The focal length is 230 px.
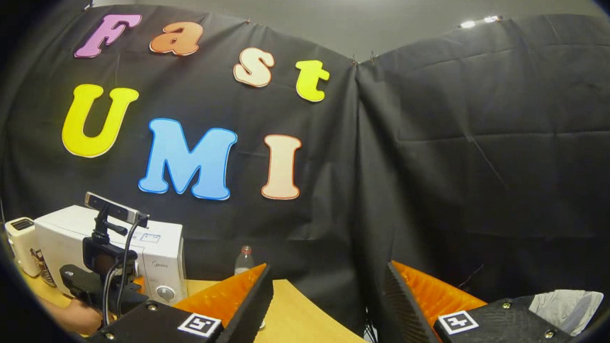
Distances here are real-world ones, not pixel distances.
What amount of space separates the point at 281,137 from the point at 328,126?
25.5 centimetres

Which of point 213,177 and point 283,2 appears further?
point 283,2

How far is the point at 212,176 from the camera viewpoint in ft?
2.548

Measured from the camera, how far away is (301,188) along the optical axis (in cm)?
95.1

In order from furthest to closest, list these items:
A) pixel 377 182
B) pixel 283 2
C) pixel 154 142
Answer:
pixel 283 2 > pixel 377 182 > pixel 154 142

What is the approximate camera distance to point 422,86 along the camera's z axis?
84.9cm

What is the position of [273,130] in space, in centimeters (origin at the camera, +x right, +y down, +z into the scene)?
(-13.3, -19.0, 92.1)

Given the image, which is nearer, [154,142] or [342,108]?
[154,142]

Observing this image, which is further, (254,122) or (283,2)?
(283,2)

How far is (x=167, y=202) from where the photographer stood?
2.227 ft

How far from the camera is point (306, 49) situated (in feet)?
3.499

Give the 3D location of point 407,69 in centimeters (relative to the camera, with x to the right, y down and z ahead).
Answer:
(48.6, -57.3, 92.8)

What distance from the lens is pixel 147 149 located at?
0.658 meters

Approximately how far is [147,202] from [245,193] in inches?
14.72

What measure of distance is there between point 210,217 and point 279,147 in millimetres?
417

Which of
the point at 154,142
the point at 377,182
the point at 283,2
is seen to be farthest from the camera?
the point at 283,2

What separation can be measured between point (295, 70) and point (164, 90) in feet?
2.046

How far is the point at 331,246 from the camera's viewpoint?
96.2cm

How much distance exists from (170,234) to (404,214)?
2.776ft

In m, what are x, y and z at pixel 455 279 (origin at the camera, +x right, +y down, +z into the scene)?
(0.559, 0.470, 0.630)

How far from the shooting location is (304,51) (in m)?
1.056

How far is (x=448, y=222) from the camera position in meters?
0.699

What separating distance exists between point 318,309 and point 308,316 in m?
0.054
